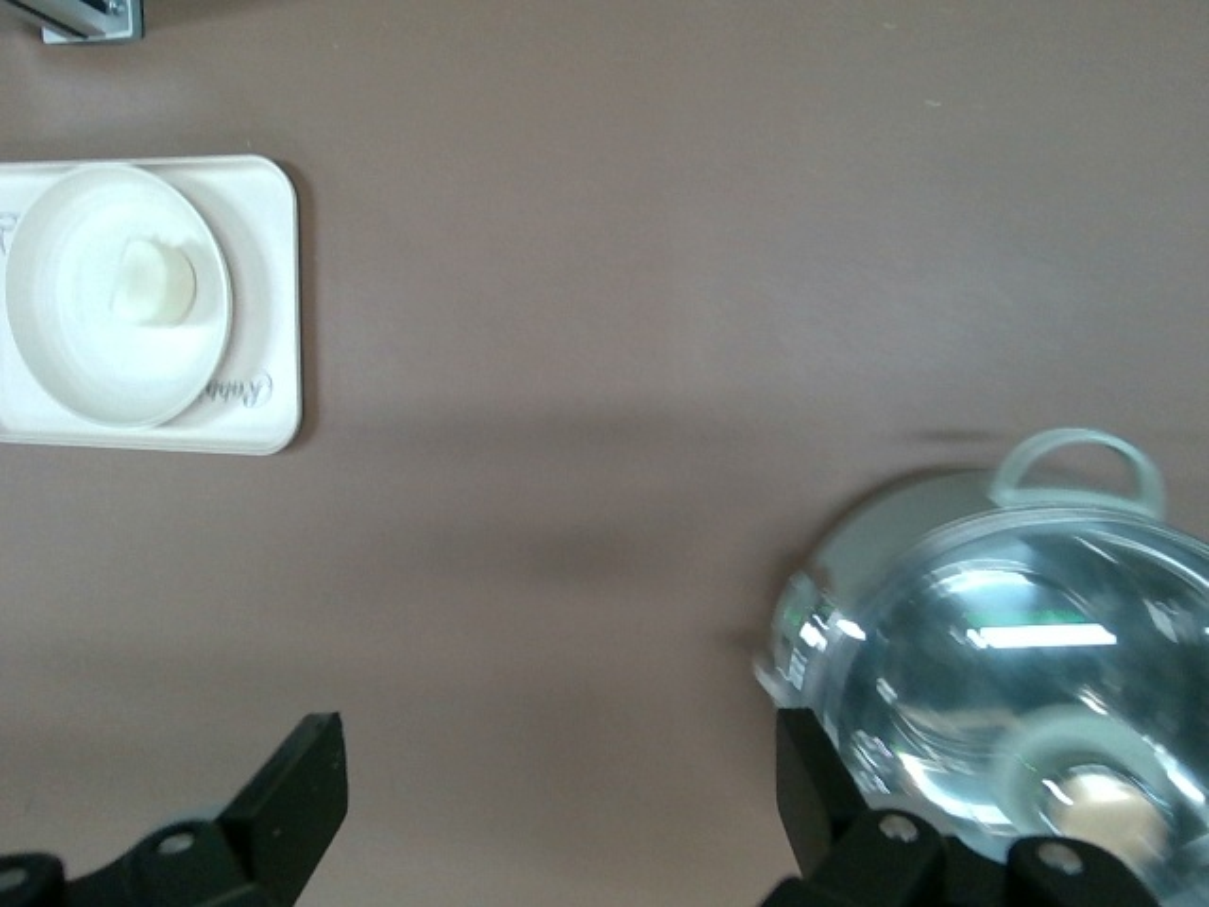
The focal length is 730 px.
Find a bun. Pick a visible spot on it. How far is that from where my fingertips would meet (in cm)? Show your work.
Where the fingertips would meet: at (560, 722), depth ≈ 16.4 cm
Bun: at (146, 280), depth ≈ 56.4 cm
Forward = object depth - fingertip depth = 56.4 - 16.4 = 40.0 cm
Right of the fingertips ≈ -34.9 cm
Down from the fingertips ≈ -19.7 cm
Total distance = sqrt(forward^2 + right^2 + down^2) = sqrt(40.0^2 + (-34.9)^2 + (-19.7)^2) = 56.6 cm
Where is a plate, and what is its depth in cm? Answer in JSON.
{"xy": [74, 322], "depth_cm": 58.8}
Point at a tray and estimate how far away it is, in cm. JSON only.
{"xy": [254, 407], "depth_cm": 56.2}
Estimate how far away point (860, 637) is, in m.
0.385
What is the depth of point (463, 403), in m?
0.534
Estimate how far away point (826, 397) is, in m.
0.483
